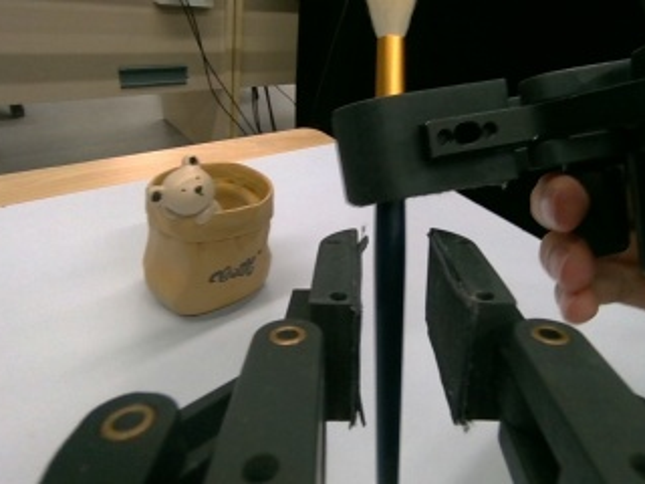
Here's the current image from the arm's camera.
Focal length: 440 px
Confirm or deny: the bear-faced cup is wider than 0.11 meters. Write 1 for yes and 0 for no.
0
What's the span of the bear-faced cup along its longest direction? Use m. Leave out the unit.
0.102
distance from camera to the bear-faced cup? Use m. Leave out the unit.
0.254
